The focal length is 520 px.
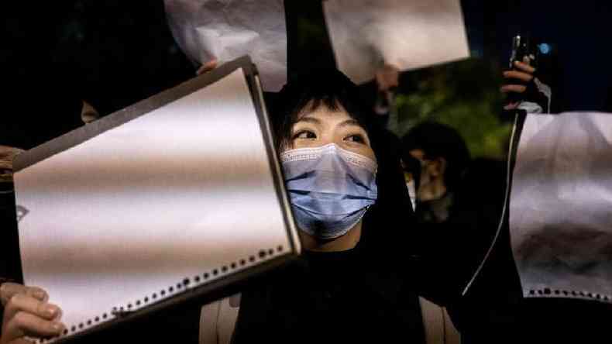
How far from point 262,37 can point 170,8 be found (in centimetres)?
47

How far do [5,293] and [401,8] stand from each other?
2.74 metres

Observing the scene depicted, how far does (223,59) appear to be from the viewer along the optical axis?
237 centimetres

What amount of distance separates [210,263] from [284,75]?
1.26m

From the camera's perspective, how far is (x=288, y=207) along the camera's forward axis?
4.44ft

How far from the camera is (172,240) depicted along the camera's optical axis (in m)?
1.45

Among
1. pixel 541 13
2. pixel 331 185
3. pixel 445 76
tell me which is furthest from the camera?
pixel 445 76

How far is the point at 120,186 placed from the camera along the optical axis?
1524 millimetres

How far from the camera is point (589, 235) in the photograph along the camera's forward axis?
229 centimetres

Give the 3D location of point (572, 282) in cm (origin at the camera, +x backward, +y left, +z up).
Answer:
(-229, -119, -49)

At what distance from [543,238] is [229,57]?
5.42ft

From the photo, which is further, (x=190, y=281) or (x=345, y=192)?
(x=345, y=192)

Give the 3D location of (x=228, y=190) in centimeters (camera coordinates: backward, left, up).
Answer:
(-142, 21, -5)

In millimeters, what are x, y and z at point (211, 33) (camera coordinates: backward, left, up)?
(-2385, 434, 638)

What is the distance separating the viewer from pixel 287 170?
2.19m

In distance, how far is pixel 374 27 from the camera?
340 centimetres

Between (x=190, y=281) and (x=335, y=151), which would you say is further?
(x=335, y=151)

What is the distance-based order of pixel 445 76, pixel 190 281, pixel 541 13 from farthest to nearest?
pixel 445 76
pixel 541 13
pixel 190 281

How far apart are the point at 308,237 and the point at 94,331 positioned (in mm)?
968

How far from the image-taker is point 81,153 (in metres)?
1.58

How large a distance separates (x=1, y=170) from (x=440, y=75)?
1173cm

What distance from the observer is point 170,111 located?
1.52m
